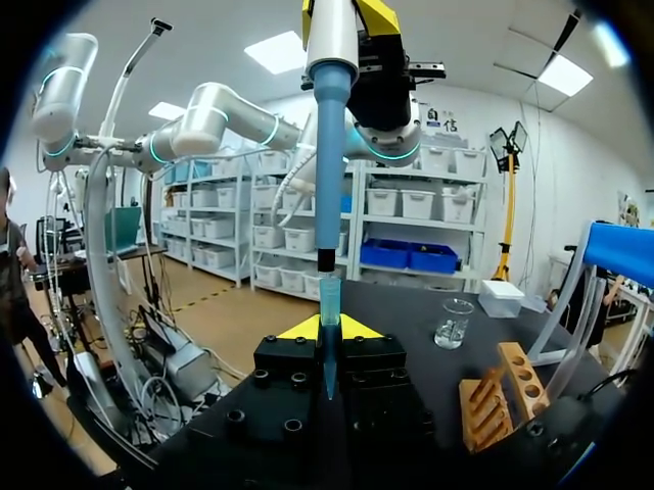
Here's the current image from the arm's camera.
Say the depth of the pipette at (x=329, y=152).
About 3 in from the camera.
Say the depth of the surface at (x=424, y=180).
About 79 in from the camera.
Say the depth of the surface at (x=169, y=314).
About 59 in from the camera.
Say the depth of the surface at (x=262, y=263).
About 95 in from the camera.
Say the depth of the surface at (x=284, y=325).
About 68 in from the camera.
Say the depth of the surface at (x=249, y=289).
About 95 in from the camera.
